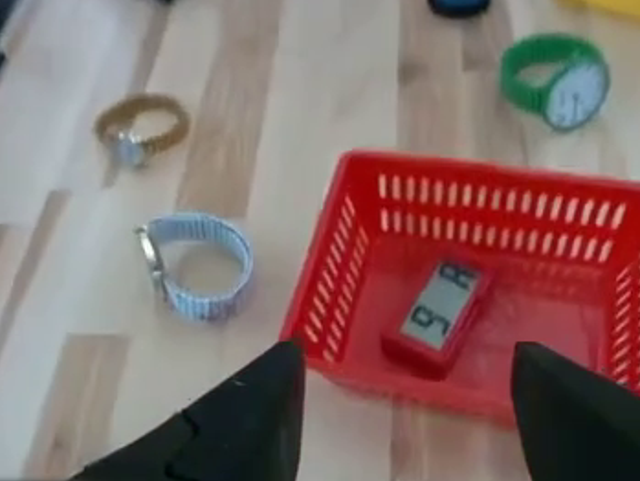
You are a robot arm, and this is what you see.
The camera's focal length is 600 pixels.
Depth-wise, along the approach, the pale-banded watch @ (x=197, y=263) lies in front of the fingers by 21.8cm.
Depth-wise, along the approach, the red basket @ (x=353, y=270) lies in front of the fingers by 18.7cm.
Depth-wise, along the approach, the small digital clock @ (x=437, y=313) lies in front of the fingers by 16.6cm.
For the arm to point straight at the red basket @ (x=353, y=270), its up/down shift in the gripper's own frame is 5.3cm down.
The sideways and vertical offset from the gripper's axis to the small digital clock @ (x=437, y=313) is 2.9cm to the right and 6.7cm down.
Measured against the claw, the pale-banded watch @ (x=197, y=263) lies left.
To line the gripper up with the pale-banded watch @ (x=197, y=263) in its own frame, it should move 10.0cm to the left and 6.1cm down.
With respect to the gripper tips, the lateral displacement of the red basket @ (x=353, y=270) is 1.2cm to the left.
